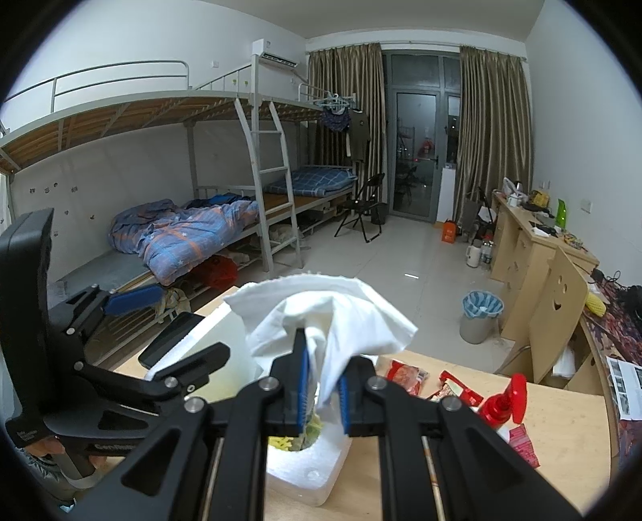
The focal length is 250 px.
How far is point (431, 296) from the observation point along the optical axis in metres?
1.791

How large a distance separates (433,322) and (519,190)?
6.610 ft

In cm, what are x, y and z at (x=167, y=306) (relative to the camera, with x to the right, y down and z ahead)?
(-105.7, 23.0, 144.1)

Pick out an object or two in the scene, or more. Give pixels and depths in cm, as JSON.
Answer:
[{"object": "crumpled white tissue", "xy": [321, 317], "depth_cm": 10.4}, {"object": "bin", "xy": [480, 315], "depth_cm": 120.5}, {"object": "red-capped white bottle", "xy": [502, 405], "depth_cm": 12.1}]

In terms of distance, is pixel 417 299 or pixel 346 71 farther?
pixel 346 71

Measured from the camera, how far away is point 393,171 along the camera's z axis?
327.2cm

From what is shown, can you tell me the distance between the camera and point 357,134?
111.55 inches

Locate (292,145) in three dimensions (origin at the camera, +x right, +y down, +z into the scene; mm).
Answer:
(-440, -1908, 3314)

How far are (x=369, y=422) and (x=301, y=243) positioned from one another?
8.689ft

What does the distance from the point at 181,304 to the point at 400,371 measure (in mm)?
1602

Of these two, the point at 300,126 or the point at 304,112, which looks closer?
the point at 304,112

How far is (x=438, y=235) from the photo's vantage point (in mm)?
2933

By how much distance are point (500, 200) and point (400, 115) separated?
1927mm

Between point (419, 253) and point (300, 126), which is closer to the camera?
point (419, 253)

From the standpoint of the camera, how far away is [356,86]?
2.755 m

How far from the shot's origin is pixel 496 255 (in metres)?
1.905

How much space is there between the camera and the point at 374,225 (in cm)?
316.8

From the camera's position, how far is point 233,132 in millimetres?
2397
